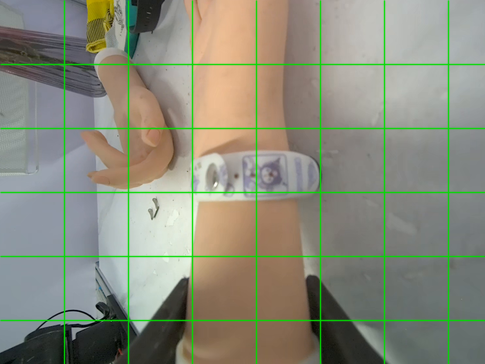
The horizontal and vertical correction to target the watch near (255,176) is 3 millimeters right and 50 millimeters up.
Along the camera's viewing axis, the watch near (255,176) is 77 millimeters out.
